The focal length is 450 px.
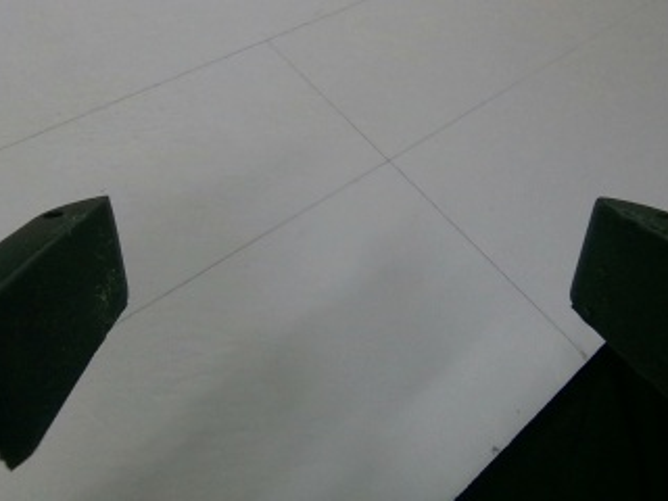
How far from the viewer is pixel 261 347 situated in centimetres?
15.3

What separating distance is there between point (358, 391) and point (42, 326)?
0.105 m

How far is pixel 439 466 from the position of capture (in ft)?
0.467

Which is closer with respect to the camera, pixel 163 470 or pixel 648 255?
pixel 648 255

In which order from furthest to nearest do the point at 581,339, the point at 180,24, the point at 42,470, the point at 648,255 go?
the point at 180,24 → the point at 581,339 → the point at 42,470 → the point at 648,255

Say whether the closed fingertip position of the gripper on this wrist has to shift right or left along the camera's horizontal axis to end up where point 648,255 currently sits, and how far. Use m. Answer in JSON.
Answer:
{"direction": "right", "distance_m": 0.046}

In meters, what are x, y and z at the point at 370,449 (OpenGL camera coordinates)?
(0.011, -0.062, -0.142)

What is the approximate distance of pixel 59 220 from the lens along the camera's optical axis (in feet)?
0.247

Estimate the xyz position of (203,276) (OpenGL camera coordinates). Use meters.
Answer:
(-0.047, -0.009, -0.162)

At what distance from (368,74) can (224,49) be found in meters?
0.072

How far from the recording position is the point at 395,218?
185 millimetres

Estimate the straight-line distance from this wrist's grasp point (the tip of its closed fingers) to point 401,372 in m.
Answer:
0.069

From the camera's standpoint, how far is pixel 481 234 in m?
0.186

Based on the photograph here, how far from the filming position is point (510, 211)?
194mm

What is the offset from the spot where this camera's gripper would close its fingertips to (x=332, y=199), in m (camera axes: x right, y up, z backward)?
(-0.002, 0.016, -0.078)

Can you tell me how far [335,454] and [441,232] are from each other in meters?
0.093

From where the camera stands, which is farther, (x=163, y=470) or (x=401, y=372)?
(x=401, y=372)

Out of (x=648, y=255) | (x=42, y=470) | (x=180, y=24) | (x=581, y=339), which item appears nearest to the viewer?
(x=648, y=255)

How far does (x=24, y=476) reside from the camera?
126mm

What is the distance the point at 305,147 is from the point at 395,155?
4.0 cm

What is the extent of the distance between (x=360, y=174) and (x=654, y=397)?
13.6 centimetres

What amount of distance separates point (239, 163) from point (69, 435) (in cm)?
11.4

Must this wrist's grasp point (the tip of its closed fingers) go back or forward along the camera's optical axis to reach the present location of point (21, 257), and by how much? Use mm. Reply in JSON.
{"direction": "back", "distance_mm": 44}

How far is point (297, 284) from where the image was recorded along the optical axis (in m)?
0.165

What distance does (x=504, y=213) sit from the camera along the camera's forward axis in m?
0.193

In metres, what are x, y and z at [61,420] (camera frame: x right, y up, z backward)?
(-0.083, -0.052, -0.134)

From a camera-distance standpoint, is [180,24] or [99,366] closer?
[99,366]
